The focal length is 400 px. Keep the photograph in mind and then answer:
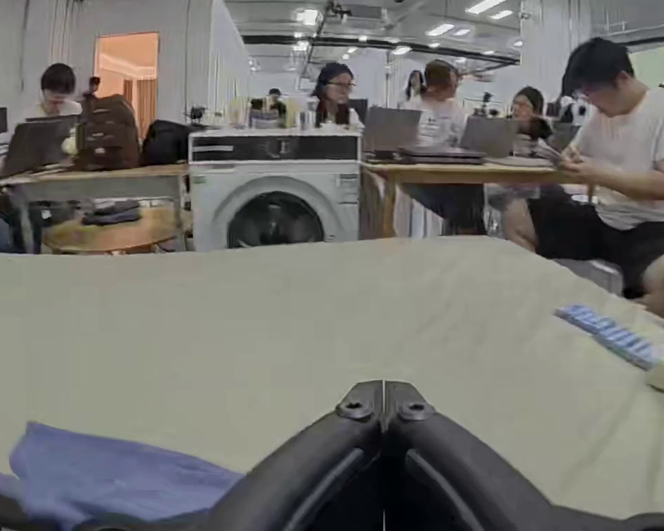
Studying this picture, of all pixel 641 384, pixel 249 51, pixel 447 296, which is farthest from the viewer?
pixel 249 51

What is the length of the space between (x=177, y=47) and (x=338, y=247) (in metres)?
5.674

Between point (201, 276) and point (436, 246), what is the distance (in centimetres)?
56.4

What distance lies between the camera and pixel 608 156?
1071mm

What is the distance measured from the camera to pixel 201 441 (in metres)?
0.365

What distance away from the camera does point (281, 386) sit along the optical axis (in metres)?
0.457

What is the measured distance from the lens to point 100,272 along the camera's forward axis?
0.794 metres

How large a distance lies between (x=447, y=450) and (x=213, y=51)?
21.152 ft

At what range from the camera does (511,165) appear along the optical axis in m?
1.454

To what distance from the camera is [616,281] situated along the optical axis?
101.7 centimetres

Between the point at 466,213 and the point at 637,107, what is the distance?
1.185 meters

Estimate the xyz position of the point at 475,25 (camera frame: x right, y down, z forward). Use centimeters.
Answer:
(280.1, -476.3, 651.0)

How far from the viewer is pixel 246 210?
134.9 cm

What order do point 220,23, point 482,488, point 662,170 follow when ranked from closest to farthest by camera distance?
1. point 482,488
2. point 662,170
3. point 220,23

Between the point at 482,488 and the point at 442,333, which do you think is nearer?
the point at 482,488

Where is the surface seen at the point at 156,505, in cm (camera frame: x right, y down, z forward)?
(-15.0, 20.4, 27.8)

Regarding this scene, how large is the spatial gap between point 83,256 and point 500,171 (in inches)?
53.65

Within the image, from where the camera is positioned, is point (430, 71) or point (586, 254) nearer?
point (586, 254)

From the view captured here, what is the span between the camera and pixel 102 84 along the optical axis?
4.975 metres

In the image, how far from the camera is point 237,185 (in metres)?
1.283

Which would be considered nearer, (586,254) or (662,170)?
(662,170)

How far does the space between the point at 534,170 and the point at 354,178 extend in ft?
2.300

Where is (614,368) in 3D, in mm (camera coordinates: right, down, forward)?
(375, 155, 437)
